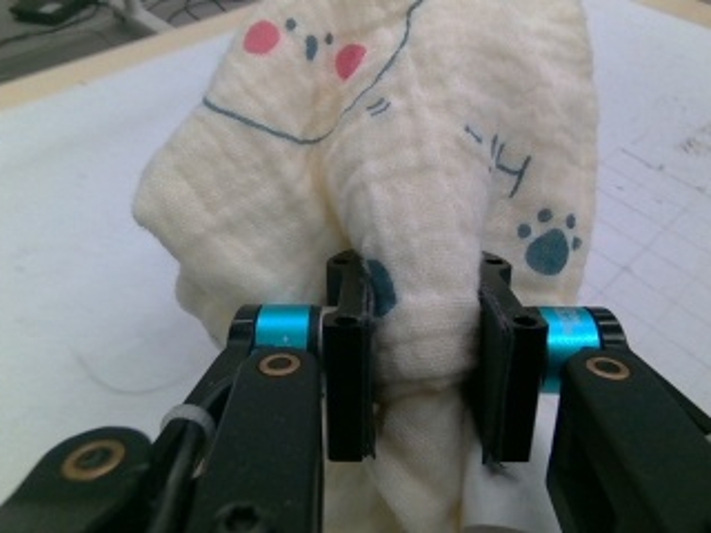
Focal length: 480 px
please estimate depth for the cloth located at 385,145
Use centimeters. 9.5 cm
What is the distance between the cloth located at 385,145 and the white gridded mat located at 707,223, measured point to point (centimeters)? 21.7 cm
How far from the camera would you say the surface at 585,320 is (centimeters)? 8.3 cm
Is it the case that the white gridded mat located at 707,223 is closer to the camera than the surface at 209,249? no
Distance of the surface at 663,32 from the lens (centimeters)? 36.4 cm
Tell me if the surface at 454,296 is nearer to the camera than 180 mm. yes
